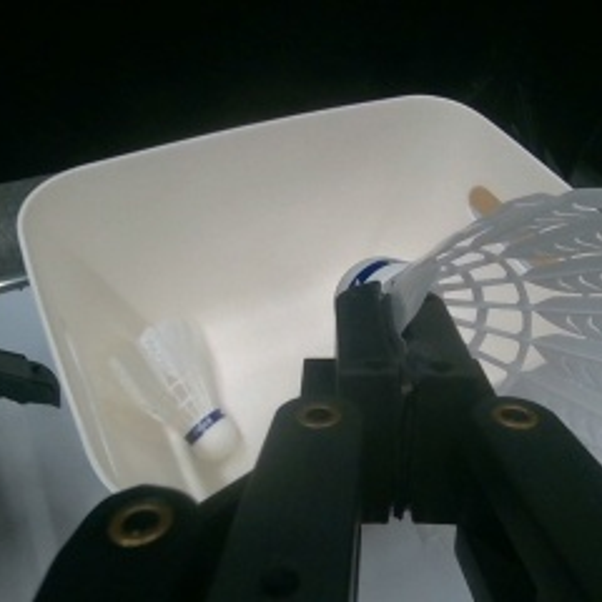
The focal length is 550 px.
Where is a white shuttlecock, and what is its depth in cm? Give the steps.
Pixel: (174, 395)
Edges: (145, 330), (210, 460)
Size in the image = sqrt((210 - 145)**2 + (460 - 330)**2) = 145 px
Actual size ~ 8.3 cm
Depth = focal length * actual size / size in the image = 550 * 8.3 / 145 = 31.5 cm
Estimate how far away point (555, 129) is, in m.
1.432
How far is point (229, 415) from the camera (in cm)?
33.8
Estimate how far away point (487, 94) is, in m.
1.483
